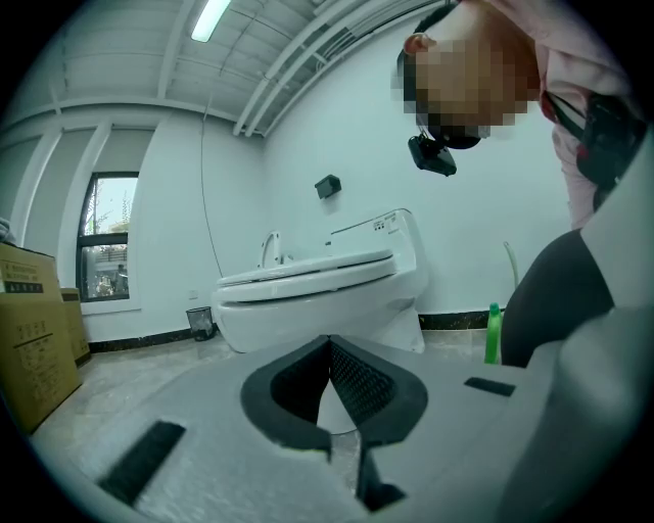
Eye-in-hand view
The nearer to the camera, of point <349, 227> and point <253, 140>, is point <349, 227>.
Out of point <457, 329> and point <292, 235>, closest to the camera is point <457, 329>.
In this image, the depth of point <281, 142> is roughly 5.5ft.
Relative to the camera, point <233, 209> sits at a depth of 5.3ft.
